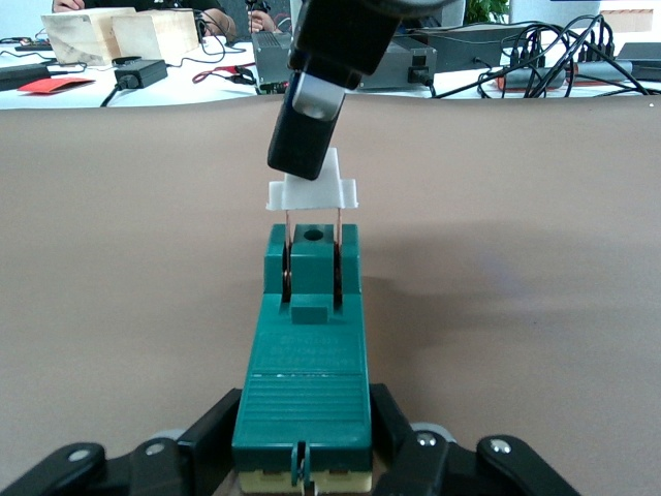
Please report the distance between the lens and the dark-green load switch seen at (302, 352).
The distance from the camera to the dark-green load switch seen at (302, 352) is 14.5 cm.
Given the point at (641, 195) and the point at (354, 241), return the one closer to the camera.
Checking the point at (641, 195) against the point at (354, 241), the one with less depth is the point at (354, 241).
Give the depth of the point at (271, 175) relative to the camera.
The distance from the camera to the point at (271, 175) is 35.1 cm.
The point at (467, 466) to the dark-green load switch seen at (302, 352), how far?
Measured point to point, the point at (467, 466) and the dark-green load switch seen at (302, 352) are 6.5 cm apart.
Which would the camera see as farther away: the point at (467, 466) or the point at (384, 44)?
Of the point at (467, 466) and the point at (384, 44), the one sitting further away is the point at (384, 44).
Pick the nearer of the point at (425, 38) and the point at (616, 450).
Depth-wise, of the point at (425, 38) and the point at (616, 450), the nearer is the point at (616, 450).
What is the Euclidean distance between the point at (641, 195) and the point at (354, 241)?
From the point at (641, 195) to the point at (354, 241) it is 26.1 cm.
